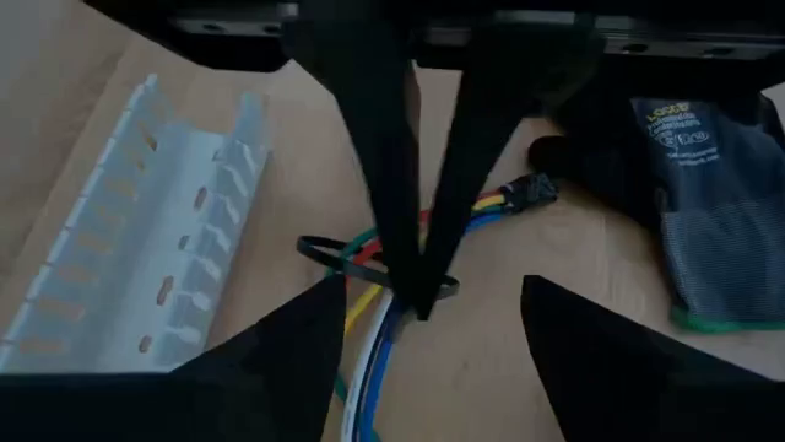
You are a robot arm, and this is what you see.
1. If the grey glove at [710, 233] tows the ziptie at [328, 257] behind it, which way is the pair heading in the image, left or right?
Right.
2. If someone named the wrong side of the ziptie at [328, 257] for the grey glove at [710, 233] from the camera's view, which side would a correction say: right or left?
Right.
